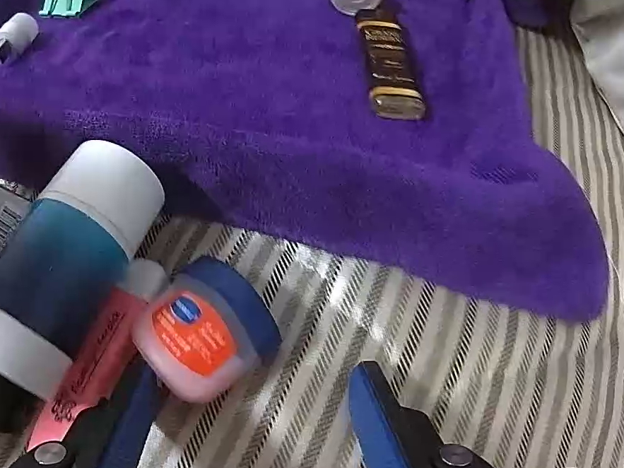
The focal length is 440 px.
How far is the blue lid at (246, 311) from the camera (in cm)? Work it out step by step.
Physical size ~ 3.5 cm
Edge pixels: (197, 259), (279, 346)
Size in the image = sqrt((279 - 197)**2 + (346 - 259)**2) = 120 px
Depth = focal length * physical size / size in the image = 440 * 3.5 / 120 = 12.8 cm
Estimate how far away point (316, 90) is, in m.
0.18
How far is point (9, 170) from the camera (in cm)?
16.3
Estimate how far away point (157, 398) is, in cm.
11.5
